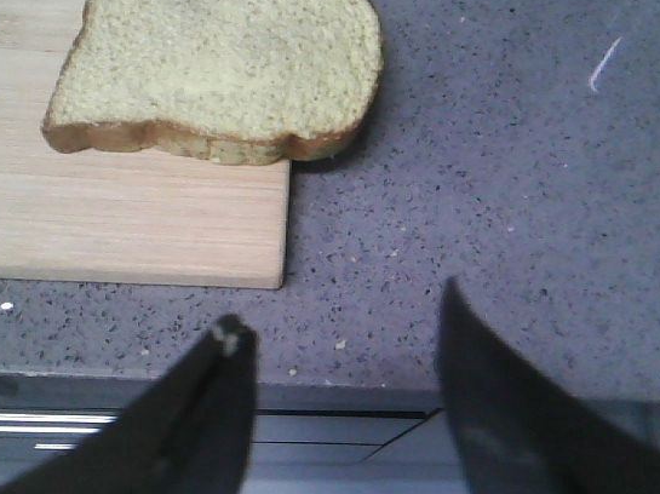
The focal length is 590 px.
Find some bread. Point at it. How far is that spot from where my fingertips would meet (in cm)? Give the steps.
Where the fingertips would meet: pixel (347, 354), depth ≈ 11.7 cm
Bread: pixel (229, 59), depth ≈ 27.5 cm
Ahead = object depth - fingertip depth = 27.5 - 11.7 = 15.8 cm
Right of the fingertips ≈ -5.0 cm
Down from the fingertips ≈ -9.2 cm
Total distance = √(ahead² + right² + down²) = √(15.8² + (-5.0)² + (-9.2)²) = 19.0 cm
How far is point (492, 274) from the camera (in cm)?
27.0
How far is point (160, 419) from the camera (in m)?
0.08
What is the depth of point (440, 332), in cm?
10.0
